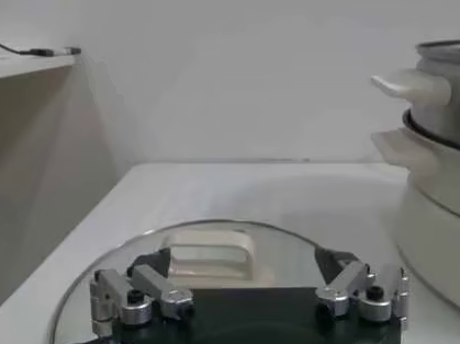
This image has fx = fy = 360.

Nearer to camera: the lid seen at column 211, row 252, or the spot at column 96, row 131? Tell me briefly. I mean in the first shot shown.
The lid seen at column 211, row 252.
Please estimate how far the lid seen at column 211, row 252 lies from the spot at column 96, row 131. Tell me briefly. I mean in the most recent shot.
roughly 463 mm
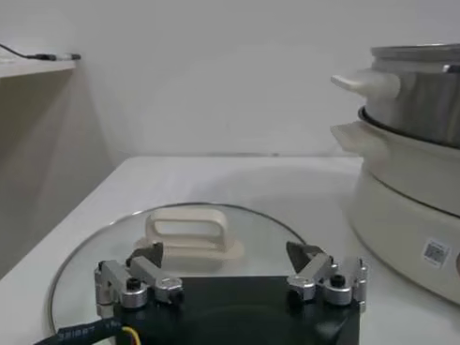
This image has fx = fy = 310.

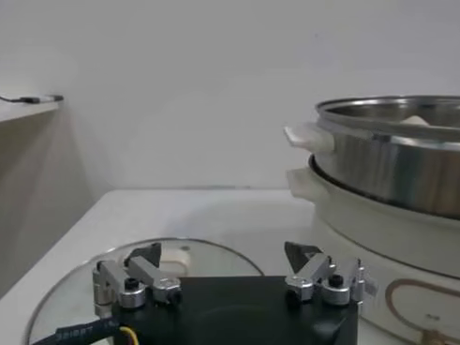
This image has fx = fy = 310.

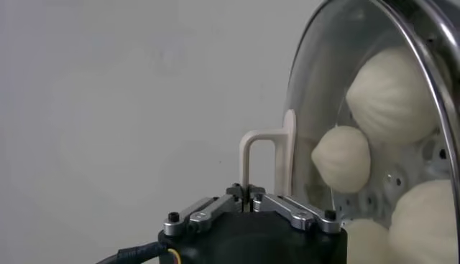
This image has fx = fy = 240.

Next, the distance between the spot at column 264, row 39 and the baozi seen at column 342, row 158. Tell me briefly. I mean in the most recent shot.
roughly 322 mm
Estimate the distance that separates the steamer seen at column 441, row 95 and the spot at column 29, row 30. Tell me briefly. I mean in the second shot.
Best guess: 721 mm.
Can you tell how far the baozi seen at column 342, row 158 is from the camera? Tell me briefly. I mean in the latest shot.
258 mm, roughly.
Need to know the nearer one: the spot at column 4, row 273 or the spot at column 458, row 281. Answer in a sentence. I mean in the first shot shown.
The spot at column 458, row 281 is closer to the camera.
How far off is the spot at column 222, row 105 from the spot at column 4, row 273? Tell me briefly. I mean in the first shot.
673 mm
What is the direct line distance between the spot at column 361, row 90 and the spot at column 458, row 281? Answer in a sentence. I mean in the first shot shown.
They're about 394 mm apart.
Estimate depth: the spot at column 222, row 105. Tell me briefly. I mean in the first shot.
Close to 659 mm.
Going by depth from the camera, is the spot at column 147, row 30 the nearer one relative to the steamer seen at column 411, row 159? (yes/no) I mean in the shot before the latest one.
No
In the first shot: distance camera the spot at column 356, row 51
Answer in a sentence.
It's about 600 mm away.
